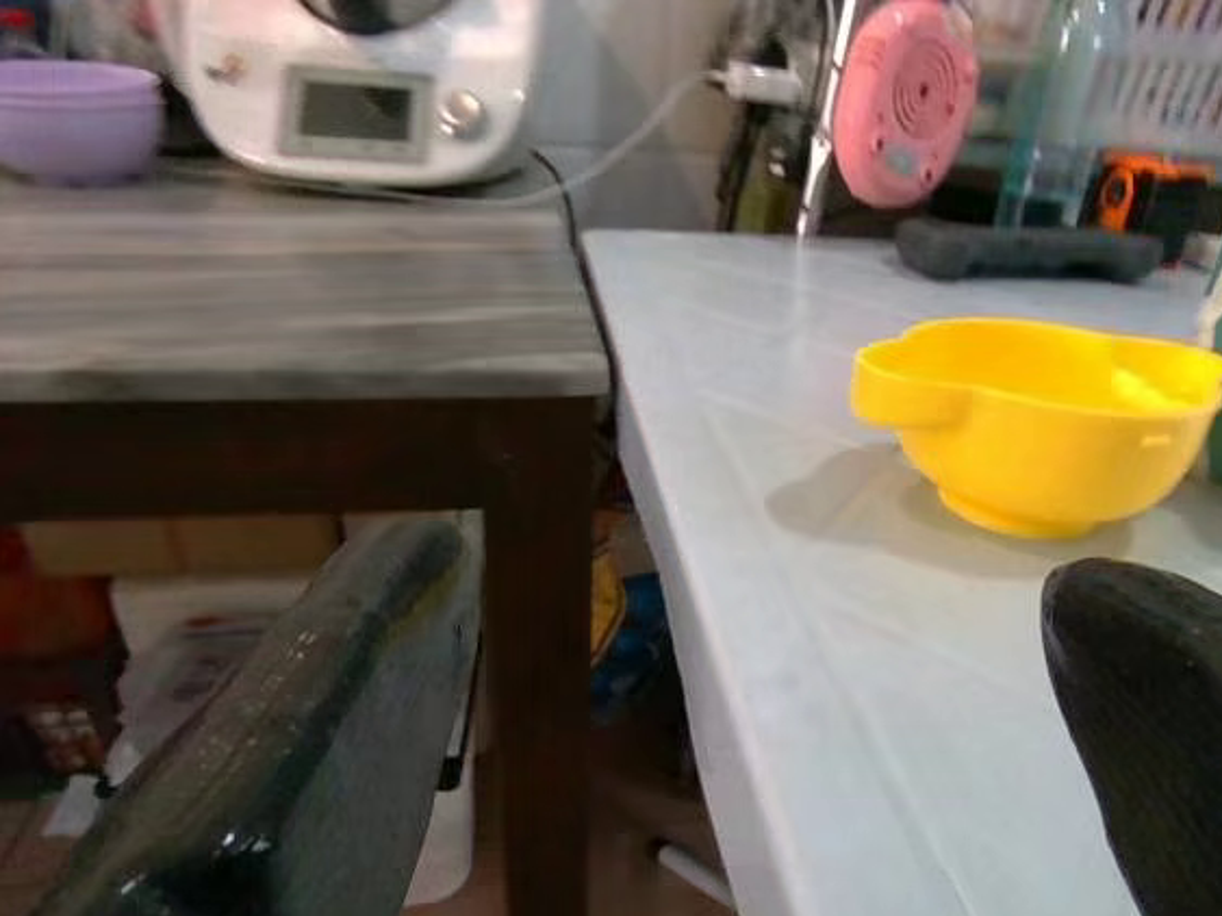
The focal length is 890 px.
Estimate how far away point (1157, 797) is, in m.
0.08
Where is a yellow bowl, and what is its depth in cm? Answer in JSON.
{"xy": [1049, 433], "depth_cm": 26.8}
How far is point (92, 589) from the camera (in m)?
0.98
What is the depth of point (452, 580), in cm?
9.1
